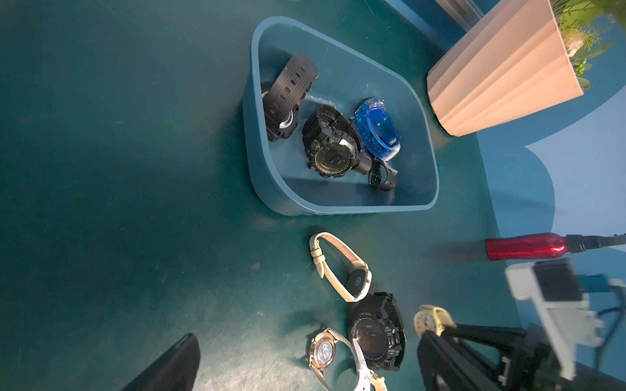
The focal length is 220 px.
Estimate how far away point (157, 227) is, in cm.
16.5
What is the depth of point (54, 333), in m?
0.128
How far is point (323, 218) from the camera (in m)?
0.250
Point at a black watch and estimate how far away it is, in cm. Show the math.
Pixel: (375, 326)
Endpoints: (357, 339), (402, 327)
Span in the image = √((402 - 357)² + (339 - 327)²) = 47 px
Physical span ≈ 4.8 cm
Depth = focal length · physical span / span in the image = 220 · 4.8 / 47 = 22.5 cm
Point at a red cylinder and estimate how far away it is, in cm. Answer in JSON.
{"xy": [542, 246], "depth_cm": 41.8}
